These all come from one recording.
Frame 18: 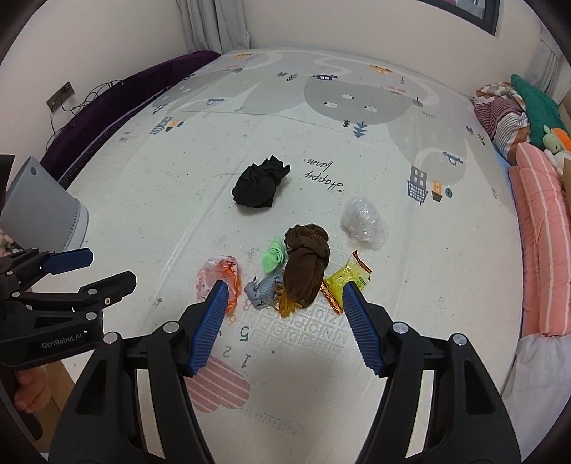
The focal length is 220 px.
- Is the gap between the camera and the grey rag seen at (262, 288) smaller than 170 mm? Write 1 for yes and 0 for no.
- 0
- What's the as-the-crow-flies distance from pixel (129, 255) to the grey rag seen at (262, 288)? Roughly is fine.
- 321 mm
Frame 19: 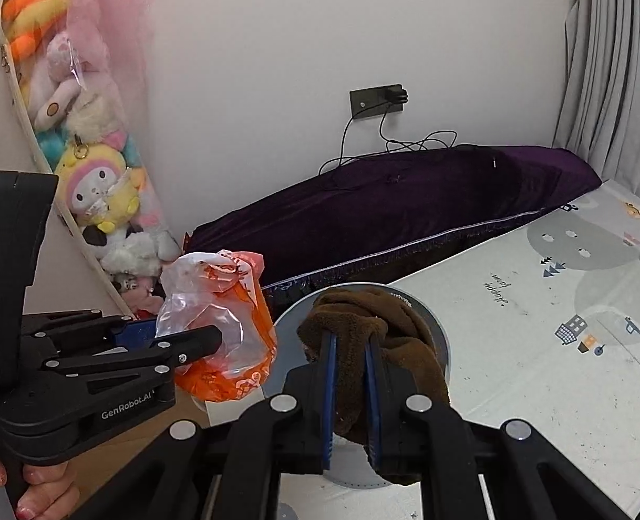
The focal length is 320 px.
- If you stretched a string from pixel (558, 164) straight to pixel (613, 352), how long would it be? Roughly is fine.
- 730 mm
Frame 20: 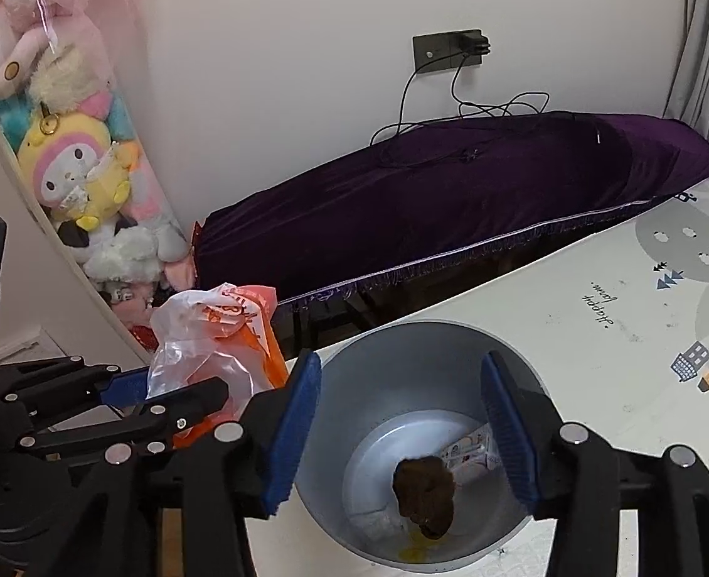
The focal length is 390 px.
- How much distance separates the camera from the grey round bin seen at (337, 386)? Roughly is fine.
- 370 mm
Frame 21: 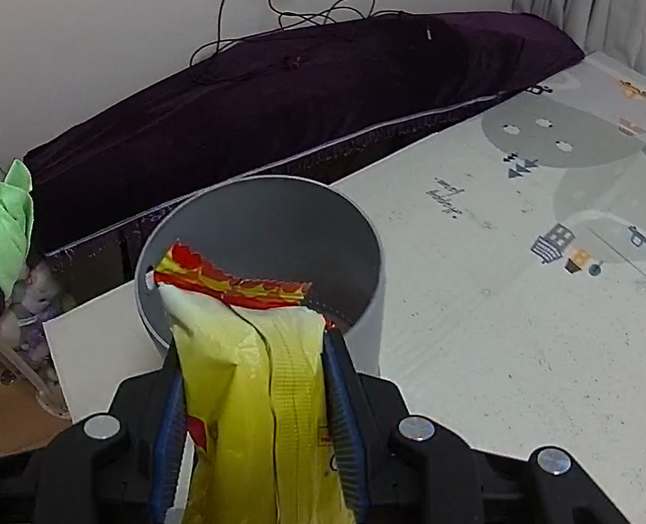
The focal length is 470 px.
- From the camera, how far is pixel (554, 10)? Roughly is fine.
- 1222 mm
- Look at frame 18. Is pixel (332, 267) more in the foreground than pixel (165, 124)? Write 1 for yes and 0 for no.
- 1
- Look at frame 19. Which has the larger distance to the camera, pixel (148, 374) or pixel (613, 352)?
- Pixel (613, 352)
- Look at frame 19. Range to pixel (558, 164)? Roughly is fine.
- 898 mm
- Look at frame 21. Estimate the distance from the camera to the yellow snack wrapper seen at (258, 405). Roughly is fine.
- 99 mm
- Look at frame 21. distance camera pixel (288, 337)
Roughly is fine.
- 108 mm
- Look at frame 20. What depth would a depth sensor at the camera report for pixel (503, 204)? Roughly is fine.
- 701 mm
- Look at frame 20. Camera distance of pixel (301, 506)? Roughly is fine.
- 507 mm
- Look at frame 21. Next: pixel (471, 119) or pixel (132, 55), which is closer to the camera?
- Pixel (132, 55)
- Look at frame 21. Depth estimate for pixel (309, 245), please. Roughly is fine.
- 530 mm
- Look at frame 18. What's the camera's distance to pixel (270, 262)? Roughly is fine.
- 327 mm
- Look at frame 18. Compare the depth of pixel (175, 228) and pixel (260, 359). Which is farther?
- Pixel (175, 228)
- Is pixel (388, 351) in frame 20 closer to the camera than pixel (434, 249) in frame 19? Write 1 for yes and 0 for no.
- 1
